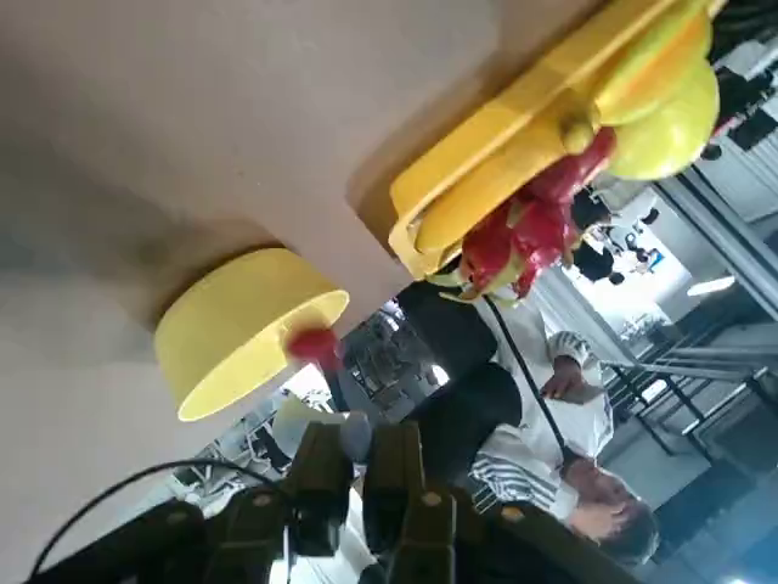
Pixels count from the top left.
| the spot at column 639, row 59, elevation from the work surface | 4.4cm |
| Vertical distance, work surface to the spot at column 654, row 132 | 7.9cm |
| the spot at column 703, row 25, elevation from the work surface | 5.0cm |
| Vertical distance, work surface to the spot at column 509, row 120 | 2.5cm |
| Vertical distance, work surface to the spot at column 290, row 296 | 4.0cm |
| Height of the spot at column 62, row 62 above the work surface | 0.0cm |
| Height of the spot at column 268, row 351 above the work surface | 3.4cm |
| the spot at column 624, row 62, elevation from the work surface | 3.9cm |
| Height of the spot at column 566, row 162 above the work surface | 5.6cm |
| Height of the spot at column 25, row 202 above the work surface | 0.0cm |
